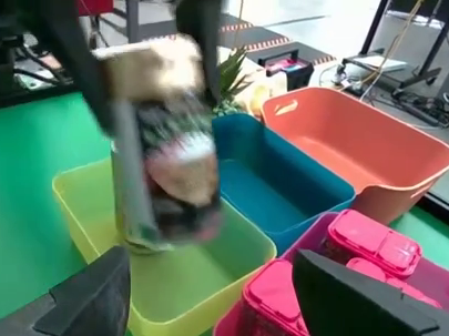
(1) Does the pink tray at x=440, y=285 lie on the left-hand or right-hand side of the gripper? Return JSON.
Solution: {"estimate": "right"}
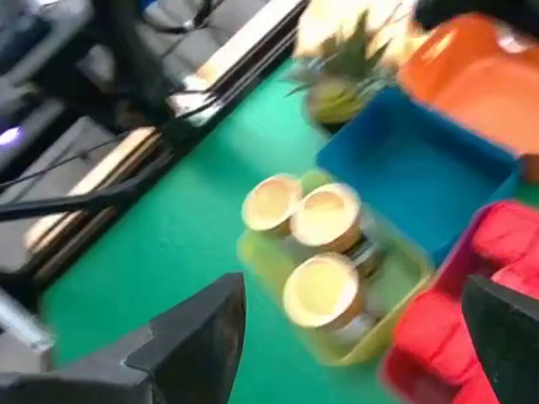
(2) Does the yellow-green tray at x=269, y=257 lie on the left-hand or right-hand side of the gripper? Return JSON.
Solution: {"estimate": "left"}
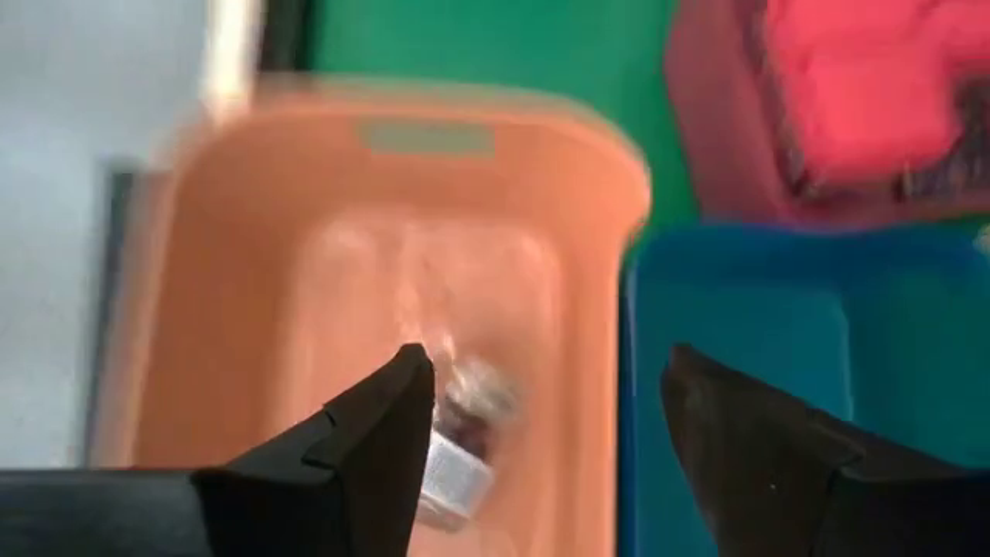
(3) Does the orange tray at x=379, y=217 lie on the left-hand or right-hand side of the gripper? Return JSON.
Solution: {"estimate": "left"}
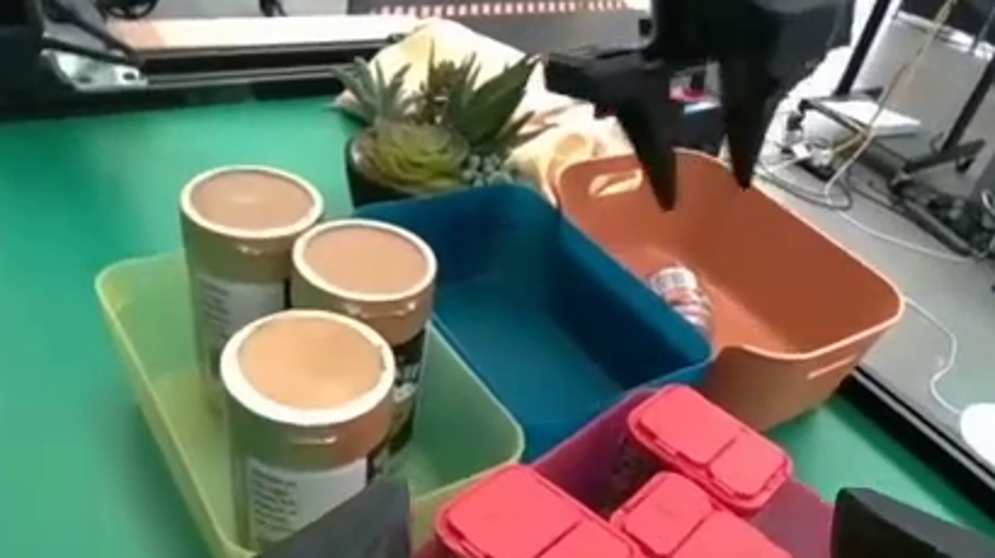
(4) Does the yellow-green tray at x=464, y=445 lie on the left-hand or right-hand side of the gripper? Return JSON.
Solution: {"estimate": "left"}
